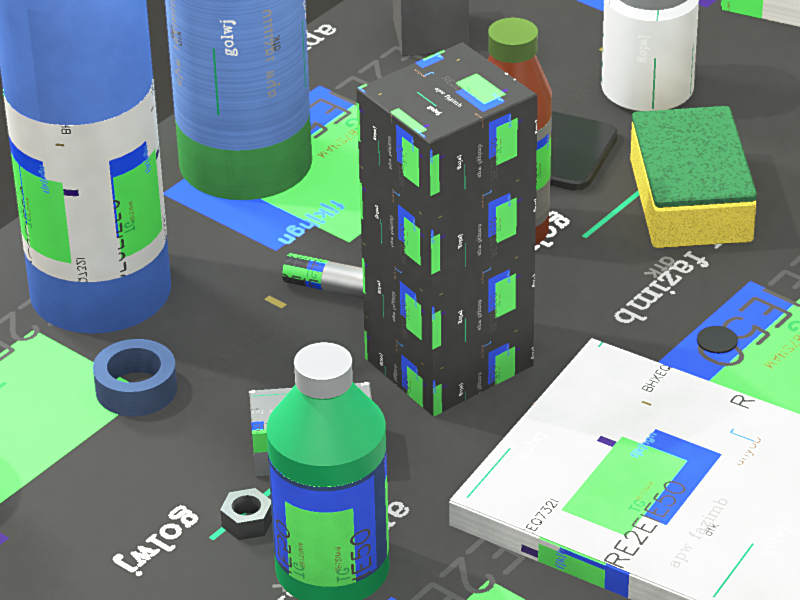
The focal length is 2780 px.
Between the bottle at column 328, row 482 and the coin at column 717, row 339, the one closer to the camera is the bottle.
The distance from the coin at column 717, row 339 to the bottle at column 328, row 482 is 0.33 meters.
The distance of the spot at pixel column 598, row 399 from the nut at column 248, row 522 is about 0.22 meters.
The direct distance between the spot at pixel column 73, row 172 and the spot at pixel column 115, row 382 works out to 0.13 meters.
